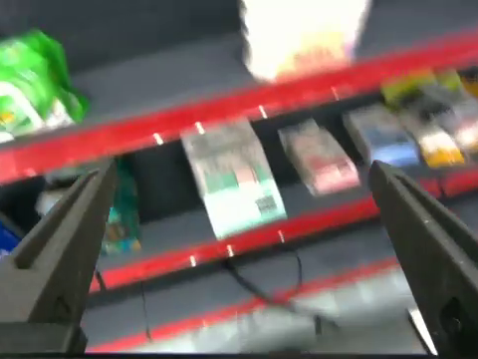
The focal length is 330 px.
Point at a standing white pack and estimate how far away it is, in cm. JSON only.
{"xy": [303, 36], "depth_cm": 39.7}
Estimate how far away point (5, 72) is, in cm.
35.9
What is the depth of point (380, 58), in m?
0.46
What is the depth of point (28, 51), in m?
0.37
